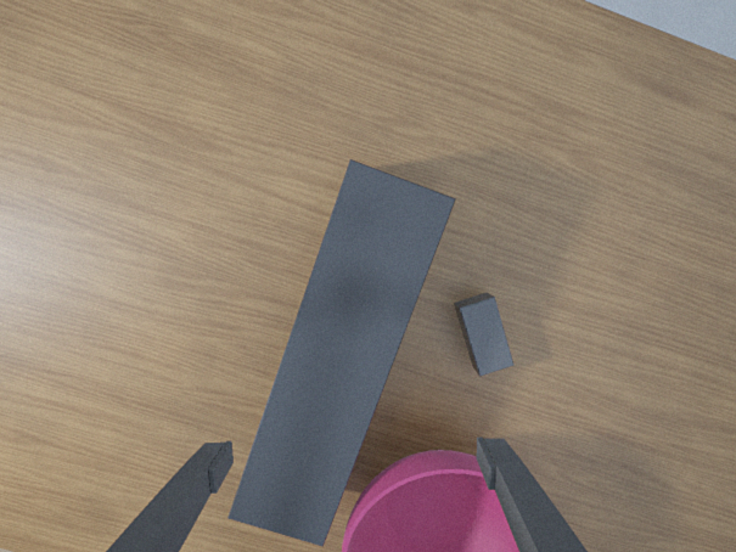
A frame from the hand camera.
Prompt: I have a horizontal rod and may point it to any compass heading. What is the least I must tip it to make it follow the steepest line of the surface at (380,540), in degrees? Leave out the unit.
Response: 43

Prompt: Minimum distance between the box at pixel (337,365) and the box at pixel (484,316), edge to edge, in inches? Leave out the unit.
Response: 1.5

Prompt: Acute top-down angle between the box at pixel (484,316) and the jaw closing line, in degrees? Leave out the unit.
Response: 73

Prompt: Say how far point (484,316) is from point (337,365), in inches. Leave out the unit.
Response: 4.5

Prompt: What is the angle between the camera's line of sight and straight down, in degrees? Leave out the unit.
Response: 8

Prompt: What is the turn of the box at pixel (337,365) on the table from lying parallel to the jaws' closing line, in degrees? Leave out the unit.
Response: 69

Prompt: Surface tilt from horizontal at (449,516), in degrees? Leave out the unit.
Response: 0

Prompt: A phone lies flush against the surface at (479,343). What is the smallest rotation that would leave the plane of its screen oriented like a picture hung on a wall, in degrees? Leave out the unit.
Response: 90

